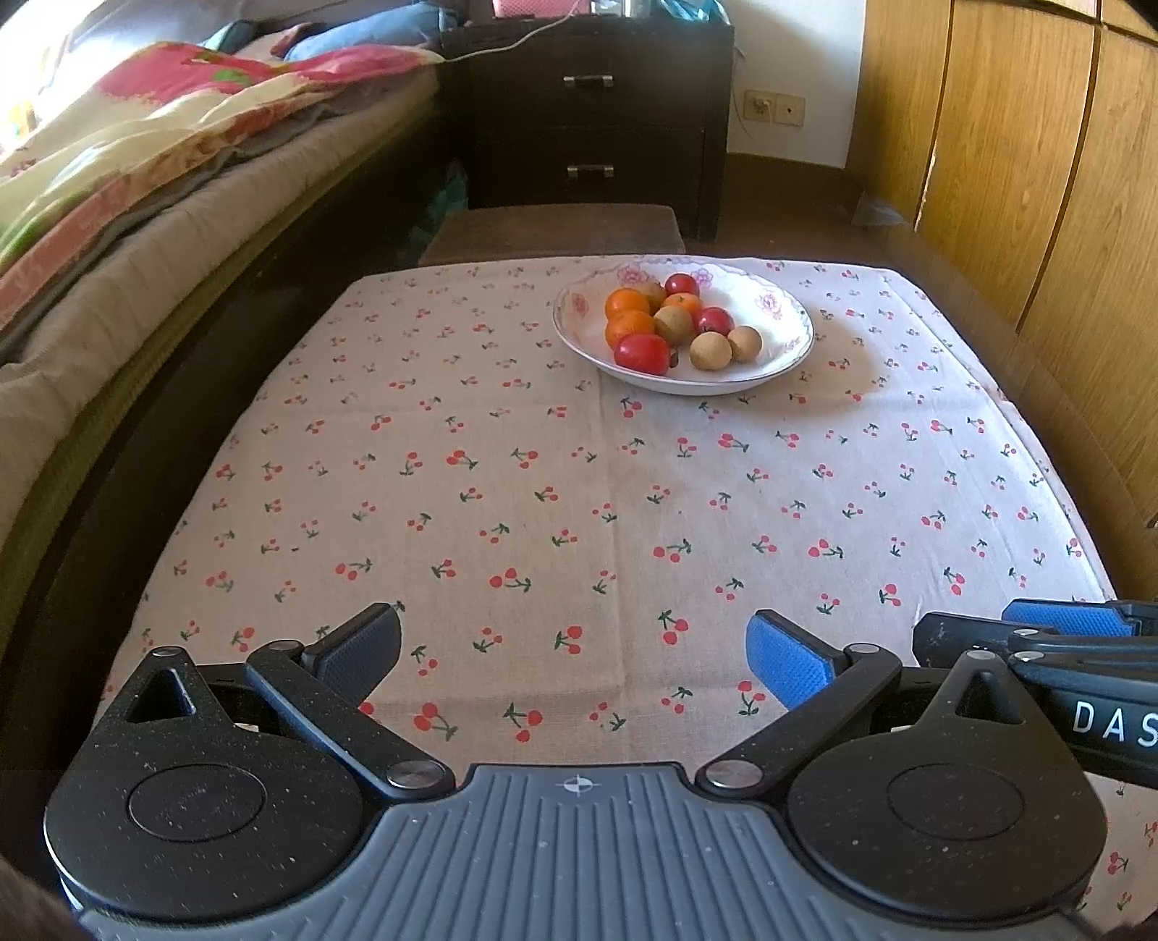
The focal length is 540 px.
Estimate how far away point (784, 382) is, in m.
0.350
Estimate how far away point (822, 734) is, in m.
0.067
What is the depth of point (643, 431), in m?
0.323
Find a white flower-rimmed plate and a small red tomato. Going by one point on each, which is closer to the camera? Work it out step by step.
White flower-rimmed plate: at (761, 305), depth ≈ 39.0 cm
Small red tomato: at (641, 351), depth ≈ 32.6 cm
Depths: 32.6 < 39.0
Closer: small red tomato
